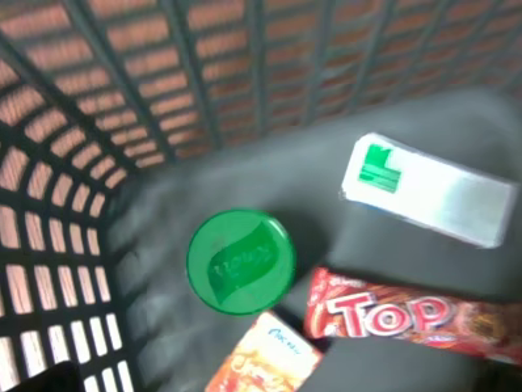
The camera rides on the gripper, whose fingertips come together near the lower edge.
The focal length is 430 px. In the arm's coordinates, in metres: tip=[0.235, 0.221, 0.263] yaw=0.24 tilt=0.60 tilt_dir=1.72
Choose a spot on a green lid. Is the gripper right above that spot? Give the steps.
Green lid: pixel (241, 254)
Going straight down, the gripper lands at: (255, 325)
Offset right in the picture ≈ -0.010 m
Offset up in the picture ≈ 0.045 m
Picture right, in the arm's axes = (cos(yaw), sin(yaw)) = (cos(0.24), sin(0.24)) = (0.971, 0.238)
Picture up, in the arm's axes = (-sin(yaw), cos(yaw)) = (-0.238, 0.971)
Move = offset right * picture right + offset up * picture up = -0.010 * (0.971, 0.238) + 0.045 * (-0.238, 0.971) = (-0.020, 0.041) m
Goal = tip + move = (0.235, 0.221) + (-0.020, 0.041) = (0.215, 0.262) m
Distance to move = sqrt((-0.020)^2 + 0.041^2) = 0.046 m
Lined up (within 0.02 m)? 0.046 >= 0.02, so no
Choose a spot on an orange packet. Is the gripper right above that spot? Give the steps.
Orange packet: pixel (270, 362)
Going straight down, the gripper lands at: (255, 325)
Offset right in the picture ≈ 0.010 m
Offset up in the picture ≈ -0.025 m
Picture right, in the arm's axes = (cos(yaw), sin(yaw)) = (cos(0.24), sin(0.24)) = (0.971, 0.238)
Picture up, in the arm's axes = (-sin(yaw), cos(yaw)) = (-0.238, 0.971)
Move = offset right * picture right + offset up * picture up = 0.010 * (0.971, 0.238) + (-0.025) * (-0.238, 0.971) = (0.016, -0.022) m
Goal = tip + move = (0.235, 0.221) + (0.016, -0.022) = (0.251, 0.199) m
Distance to move = sqrt(0.016^2 + (-0.022)^2) = 0.027 m
Lined up (within 0.02 m)? 0.027 >= 0.02, so no
